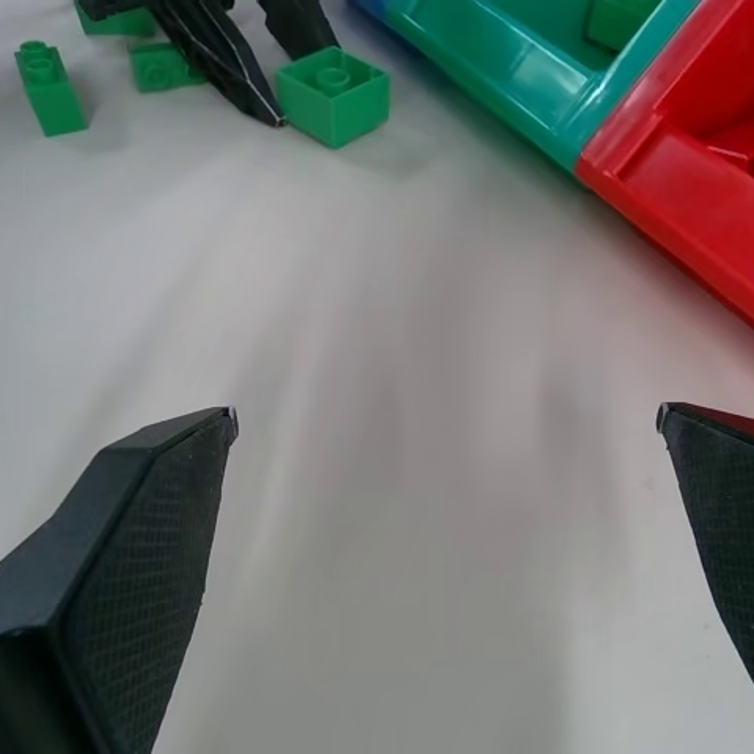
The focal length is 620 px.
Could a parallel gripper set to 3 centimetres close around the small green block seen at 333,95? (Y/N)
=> N
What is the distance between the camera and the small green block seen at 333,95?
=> 23.4 centimetres
